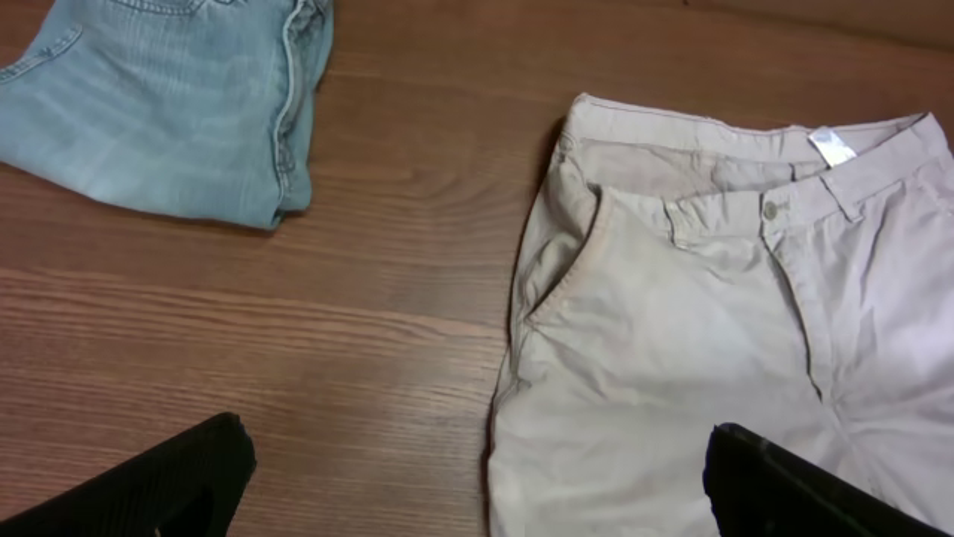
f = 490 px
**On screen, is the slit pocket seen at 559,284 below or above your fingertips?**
above

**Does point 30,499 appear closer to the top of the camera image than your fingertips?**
no

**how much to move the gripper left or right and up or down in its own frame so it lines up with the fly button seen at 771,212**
26.0 cm to the right, 7.1 cm down

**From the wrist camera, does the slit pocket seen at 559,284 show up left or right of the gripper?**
right

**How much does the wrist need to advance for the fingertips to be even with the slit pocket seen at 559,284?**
23.1 cm

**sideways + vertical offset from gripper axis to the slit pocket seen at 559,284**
5.7 cm to the right, 8.7 cm down

